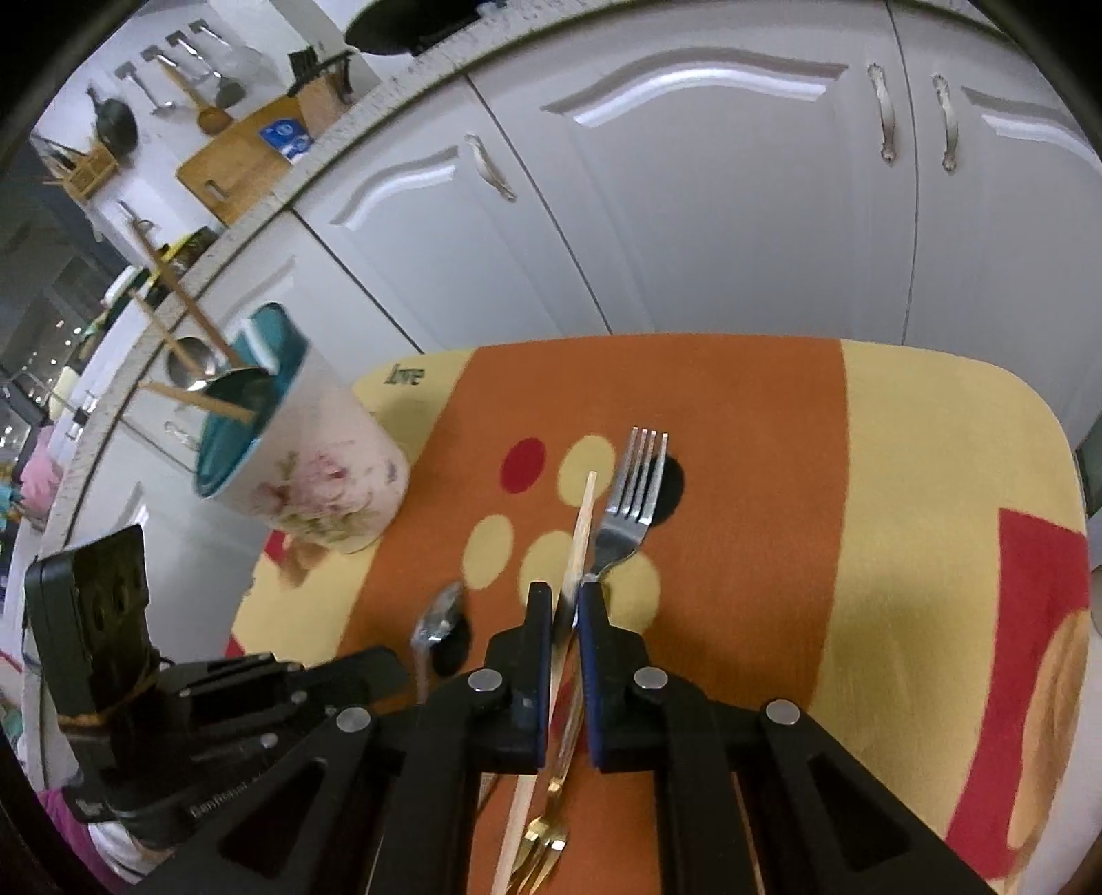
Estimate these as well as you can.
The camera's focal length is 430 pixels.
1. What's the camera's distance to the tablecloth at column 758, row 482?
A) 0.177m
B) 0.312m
A) 0.177m
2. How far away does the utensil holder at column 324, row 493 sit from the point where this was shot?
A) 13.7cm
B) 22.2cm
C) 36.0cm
B) 22.2cm
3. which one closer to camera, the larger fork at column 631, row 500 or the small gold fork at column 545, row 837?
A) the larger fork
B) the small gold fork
B) the small gold fork
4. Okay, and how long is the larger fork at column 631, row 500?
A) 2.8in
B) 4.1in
A) 2.8in
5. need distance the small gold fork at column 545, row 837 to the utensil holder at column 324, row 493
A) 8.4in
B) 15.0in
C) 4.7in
A) 8.4in
